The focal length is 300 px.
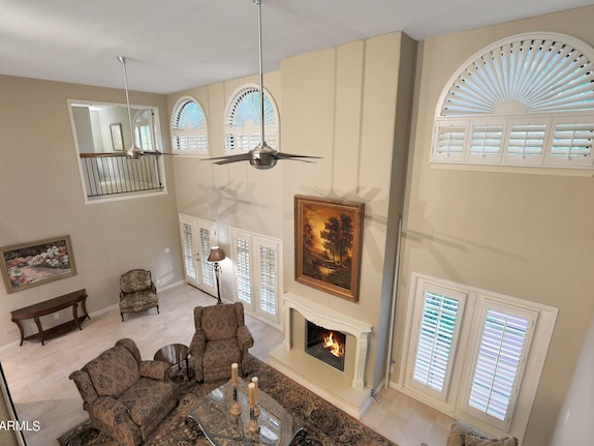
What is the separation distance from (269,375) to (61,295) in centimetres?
467

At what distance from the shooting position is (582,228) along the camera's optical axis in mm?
3051

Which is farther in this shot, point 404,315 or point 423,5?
point 404,315

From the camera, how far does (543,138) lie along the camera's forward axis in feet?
10.2

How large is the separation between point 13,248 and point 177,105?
4.36m

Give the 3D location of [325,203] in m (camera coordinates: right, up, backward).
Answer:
(0.42, 0.29, -4.31)

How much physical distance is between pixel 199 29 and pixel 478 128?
332cm

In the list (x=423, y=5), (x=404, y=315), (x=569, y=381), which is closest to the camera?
(x=423, y=5)

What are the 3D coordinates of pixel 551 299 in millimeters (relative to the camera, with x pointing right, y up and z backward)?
(2836, -852, -3317)

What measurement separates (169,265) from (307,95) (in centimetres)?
592

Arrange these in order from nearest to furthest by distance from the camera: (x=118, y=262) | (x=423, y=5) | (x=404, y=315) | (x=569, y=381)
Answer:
(x=423, y=5) < (x=569, y=381) < (x=404, y=315) < (x=118, y=262)

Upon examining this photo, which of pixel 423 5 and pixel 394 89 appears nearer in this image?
pixel 423 5

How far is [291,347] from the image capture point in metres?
5.34

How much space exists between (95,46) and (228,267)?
4.71 meters

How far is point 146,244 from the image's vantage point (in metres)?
7.36

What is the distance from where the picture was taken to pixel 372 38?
11.6 ft

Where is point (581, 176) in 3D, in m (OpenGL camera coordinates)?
(2.85, 0.47, -2.99)

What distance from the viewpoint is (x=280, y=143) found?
5.17 m

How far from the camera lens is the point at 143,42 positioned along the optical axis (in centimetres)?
358

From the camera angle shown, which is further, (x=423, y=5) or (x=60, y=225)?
(x=60, y=225)

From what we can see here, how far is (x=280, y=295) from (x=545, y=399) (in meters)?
4.24

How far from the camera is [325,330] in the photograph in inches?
199

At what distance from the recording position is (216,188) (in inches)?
266
